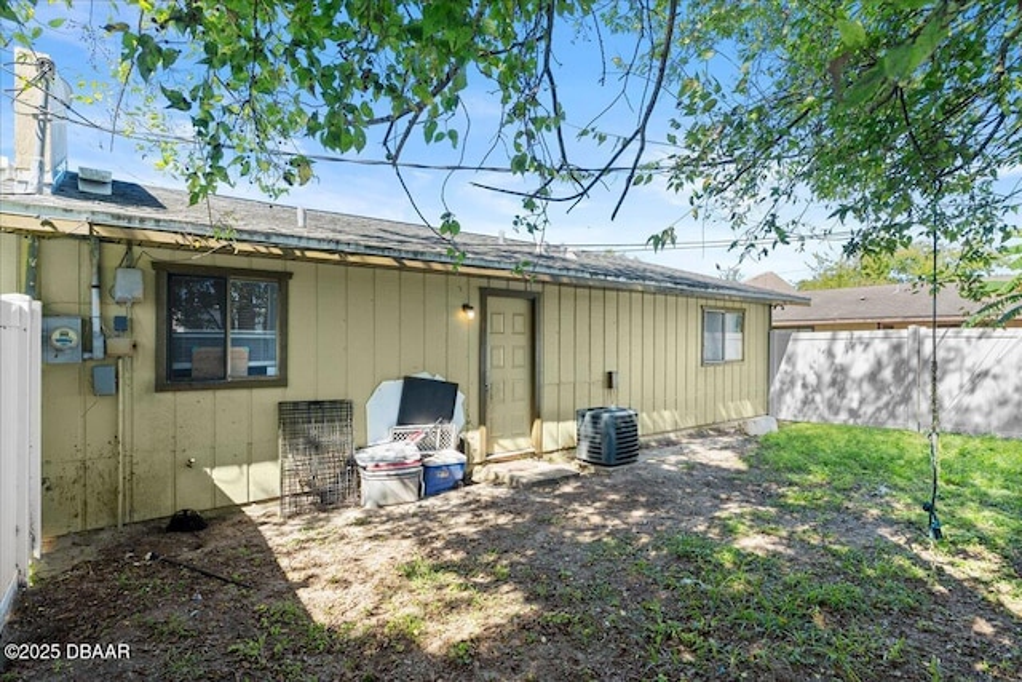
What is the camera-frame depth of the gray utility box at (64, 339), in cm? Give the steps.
Edges: (62, 315), (62, 363)
Actual size parallel to the image plane ≈ 36.9 cm
Size in pixels = 363 - 315 = 48 px
Focal length ≈ 520 px
Depth = focal length · actual size / size in pixels = 520 · 36.9 / 48 = 399.8 cm
